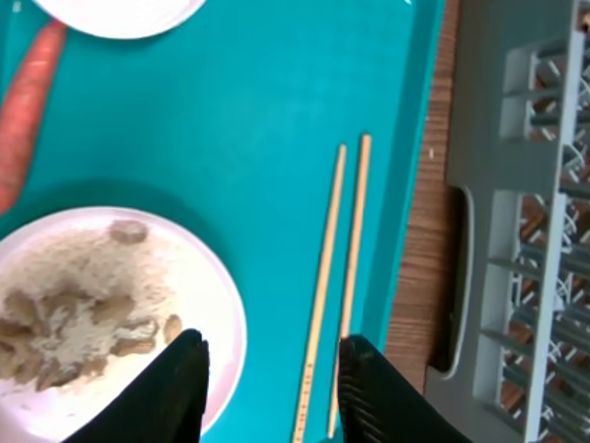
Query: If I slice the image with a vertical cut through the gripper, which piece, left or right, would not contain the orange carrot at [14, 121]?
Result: right
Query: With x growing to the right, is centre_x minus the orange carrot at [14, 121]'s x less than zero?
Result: no
